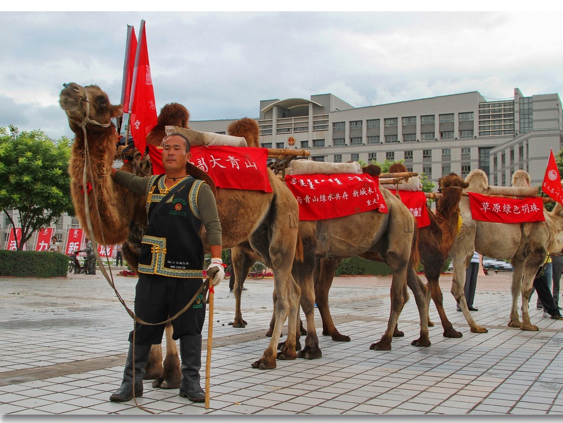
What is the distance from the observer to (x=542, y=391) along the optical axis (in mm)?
4912

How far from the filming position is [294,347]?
6.54m

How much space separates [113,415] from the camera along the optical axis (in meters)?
3.93

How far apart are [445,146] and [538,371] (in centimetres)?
4836

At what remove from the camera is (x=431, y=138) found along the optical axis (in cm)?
5228

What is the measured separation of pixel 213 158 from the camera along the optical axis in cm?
541

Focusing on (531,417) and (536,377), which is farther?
(536,377)

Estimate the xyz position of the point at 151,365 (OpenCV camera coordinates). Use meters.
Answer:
(-1.21, 1.42, 5.16)

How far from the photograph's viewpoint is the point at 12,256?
2205 cm

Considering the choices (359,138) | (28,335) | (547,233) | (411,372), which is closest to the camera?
(411,372)

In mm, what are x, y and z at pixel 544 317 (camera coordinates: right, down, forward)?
(5388, 2159, 11421)

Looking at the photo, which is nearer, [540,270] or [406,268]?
[406,268]

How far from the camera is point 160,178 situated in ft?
14.6

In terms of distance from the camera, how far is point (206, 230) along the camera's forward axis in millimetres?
4345

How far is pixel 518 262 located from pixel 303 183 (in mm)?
5220

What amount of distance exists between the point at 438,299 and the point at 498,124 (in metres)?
32.5

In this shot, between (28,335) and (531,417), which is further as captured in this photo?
(28,335)

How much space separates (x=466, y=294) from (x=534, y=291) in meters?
8.31

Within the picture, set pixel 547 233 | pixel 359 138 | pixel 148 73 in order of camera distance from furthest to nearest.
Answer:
pixel 359 138, pixel 547 233, pixel 148 73

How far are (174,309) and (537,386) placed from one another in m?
3.40

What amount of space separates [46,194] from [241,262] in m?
13.2

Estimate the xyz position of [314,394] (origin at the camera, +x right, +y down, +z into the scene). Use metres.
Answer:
(0.28, 1.54, 4.70)

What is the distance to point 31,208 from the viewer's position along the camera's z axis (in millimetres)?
21225
